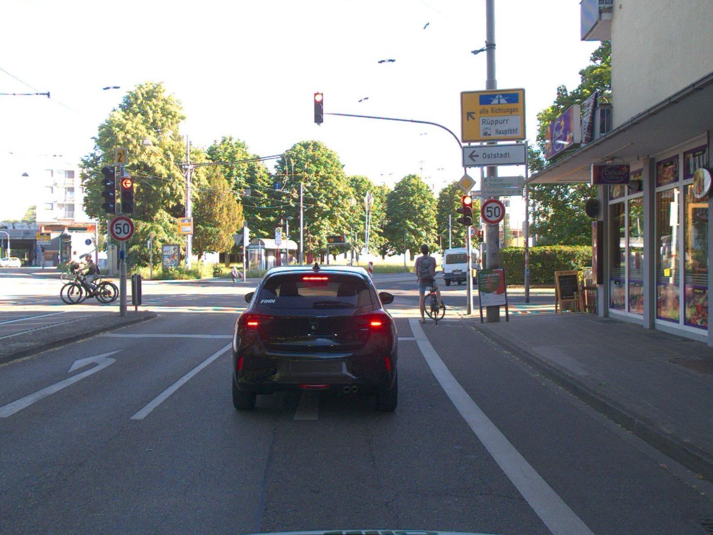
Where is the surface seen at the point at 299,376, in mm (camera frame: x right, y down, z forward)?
(-544, 979, 6816)

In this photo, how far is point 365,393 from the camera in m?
7.35

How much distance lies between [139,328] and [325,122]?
822cm

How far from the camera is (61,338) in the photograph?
491 inches

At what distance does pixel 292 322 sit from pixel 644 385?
4054mm

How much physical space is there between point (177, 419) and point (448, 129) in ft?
50.4

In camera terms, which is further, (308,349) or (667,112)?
(667,112)

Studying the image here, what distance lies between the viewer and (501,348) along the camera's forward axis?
41.6ft

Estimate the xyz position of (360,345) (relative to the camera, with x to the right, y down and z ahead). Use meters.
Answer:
(0.04, 0.72, 6.93)

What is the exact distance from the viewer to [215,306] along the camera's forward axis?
76.3 ft

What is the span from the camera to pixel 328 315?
6.94m

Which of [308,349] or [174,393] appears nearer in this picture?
[308,349]

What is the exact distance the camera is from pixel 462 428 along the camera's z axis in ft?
22.2

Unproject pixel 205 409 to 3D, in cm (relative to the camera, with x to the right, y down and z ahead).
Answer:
(-154, 138, 733)

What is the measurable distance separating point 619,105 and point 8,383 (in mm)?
12831

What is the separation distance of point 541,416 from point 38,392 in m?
5.57

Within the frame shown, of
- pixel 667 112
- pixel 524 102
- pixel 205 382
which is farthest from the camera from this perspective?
pixel 524 102

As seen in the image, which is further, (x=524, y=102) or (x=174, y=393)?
(x=524, y=102)

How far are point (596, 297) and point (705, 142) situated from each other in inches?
285

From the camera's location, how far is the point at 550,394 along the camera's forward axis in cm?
840

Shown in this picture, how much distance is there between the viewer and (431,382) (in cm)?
915

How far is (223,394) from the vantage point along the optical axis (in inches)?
321

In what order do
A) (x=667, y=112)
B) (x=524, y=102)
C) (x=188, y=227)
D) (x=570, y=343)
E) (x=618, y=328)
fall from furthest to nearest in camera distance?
(x=188, y=227)
(x=524, y=102)
(x=618, y=328)
(x=570, y=343)
(x=667, y=112)
